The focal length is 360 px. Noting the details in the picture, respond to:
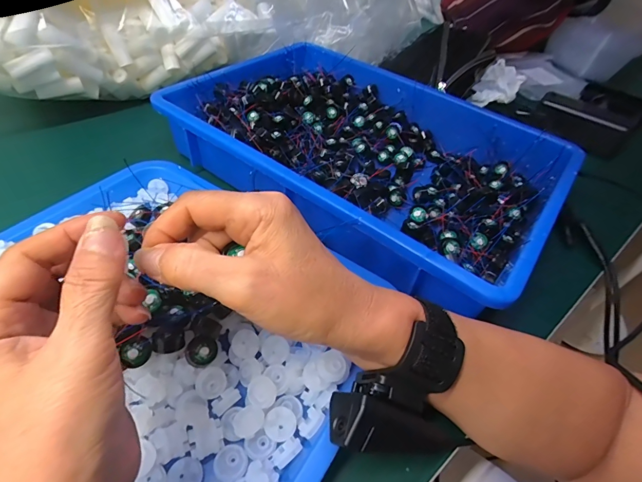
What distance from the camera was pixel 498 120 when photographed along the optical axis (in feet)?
1.42

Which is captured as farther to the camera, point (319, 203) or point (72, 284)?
point (319, 203)

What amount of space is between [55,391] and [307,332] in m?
0.10

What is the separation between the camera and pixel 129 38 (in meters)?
0.46

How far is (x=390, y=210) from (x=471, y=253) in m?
0.10

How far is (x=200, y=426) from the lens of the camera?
229 mm

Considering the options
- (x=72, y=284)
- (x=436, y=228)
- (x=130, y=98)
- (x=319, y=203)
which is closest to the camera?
(x=72, y=284)

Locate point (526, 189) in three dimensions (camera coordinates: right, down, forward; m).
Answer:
(0.230, -0.057, 0.399)

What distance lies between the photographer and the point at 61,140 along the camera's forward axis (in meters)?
0.45

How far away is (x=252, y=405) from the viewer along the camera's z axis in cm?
24.2

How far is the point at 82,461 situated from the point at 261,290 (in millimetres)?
89

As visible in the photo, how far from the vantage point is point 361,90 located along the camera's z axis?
51.4 centimetres

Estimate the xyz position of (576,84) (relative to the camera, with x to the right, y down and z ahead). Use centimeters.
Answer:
(45.0, -27.6, 63.1)

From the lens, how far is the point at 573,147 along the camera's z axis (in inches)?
15.50

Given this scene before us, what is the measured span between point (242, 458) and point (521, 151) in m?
0.43

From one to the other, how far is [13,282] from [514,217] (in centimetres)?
41.2

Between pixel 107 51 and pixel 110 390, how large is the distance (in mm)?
496

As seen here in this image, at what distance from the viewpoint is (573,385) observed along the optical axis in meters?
0.23

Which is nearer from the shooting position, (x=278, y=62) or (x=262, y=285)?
(x=262, y=285)

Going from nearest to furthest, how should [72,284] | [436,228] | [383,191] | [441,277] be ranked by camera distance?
[72,284]
[441,277]
[436,228]
[383,191]

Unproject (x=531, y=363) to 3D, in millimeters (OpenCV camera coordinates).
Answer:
(138, 80, 234)

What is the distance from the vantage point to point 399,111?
1.634 ft

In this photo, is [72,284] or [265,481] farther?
[265,481]
